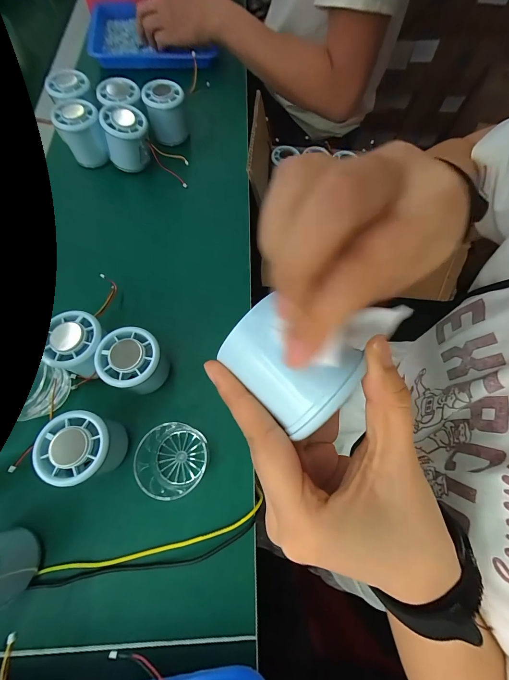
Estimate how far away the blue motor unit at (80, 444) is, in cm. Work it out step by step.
Edge pixels: (32, 448), (128, 448)
Real span ≈ 8.7 cm
Span in pixels = 128 - 32 = 96 px
Focal length ≈ 280 px
Distance = focal length · real span / span in pixels = 280 · 8.7 / 96 = 25.4 cm
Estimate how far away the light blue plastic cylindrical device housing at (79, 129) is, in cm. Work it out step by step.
Edge pixels: (70, 99), (89, 168)
Real span ≈ 10.0 cm
Span in pixels = √((89 - 70)² + (168 - 99)²) = 72 px
Distance = focal length · real span / span in pixels = 280 · 10.0 / 72 = 38.9 cm
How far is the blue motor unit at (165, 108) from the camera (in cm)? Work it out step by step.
Edge pixels: (158, 78), (178, 145)
Real span ≈ 10.3 cm
Span in pixels = √((178 - 158)² + (145 - 78)²) = 70 px
Distance = focal length · real span / span in pixels = 280 · 10.3 / 70 = 41.2 cm
